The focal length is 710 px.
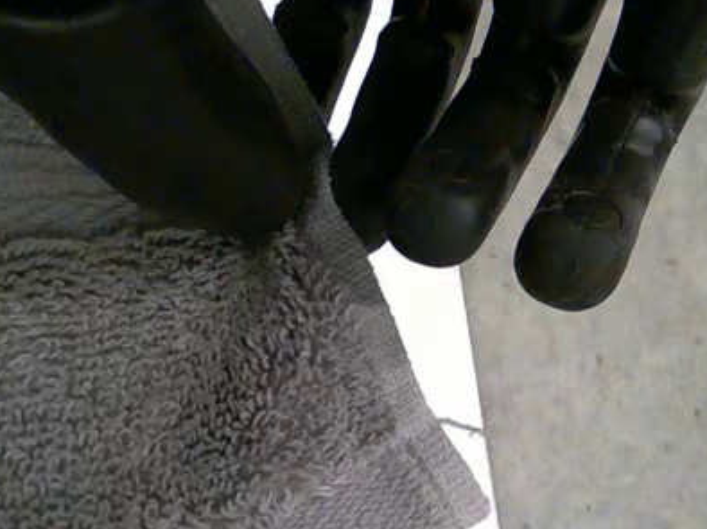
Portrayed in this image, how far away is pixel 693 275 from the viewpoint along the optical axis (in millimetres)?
446

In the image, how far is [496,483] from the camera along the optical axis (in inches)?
19.13

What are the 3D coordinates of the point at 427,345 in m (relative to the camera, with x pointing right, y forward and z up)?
(0.047, 0.447, -0.051)

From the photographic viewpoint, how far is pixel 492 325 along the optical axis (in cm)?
50.0

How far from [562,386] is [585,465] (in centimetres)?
5.4

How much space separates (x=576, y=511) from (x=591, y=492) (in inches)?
0.65

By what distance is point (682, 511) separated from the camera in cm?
43.2

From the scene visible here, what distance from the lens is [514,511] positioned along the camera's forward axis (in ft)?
1.571

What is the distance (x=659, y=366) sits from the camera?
44.9cm

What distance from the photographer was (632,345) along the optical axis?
45.8 cm

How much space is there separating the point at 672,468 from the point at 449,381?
0.489ft

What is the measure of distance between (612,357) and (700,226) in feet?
0.324

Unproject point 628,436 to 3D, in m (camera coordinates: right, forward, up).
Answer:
(0.178, 0.452, -0.112)

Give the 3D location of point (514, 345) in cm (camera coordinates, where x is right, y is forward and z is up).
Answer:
(11.2, 49.3, -5.7)

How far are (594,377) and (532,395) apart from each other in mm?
44

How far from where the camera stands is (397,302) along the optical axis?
0.425m

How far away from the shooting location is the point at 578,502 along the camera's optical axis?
46.1 centimetres
